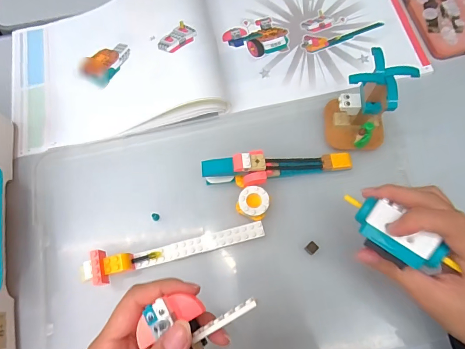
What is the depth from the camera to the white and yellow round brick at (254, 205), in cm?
36.1
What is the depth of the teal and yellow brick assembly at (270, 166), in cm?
36.1
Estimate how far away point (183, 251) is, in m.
0.329
